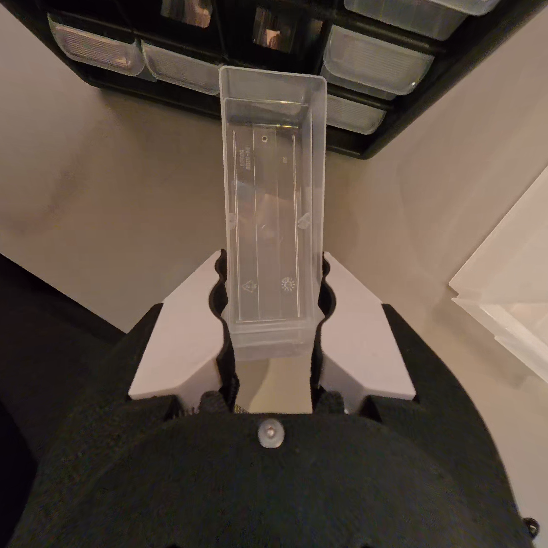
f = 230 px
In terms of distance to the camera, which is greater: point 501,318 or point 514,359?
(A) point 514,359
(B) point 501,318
A
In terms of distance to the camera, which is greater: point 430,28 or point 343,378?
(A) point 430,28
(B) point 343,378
A
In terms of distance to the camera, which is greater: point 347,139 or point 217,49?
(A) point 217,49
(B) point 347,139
B
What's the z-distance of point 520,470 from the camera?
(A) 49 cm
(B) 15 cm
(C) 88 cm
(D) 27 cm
D
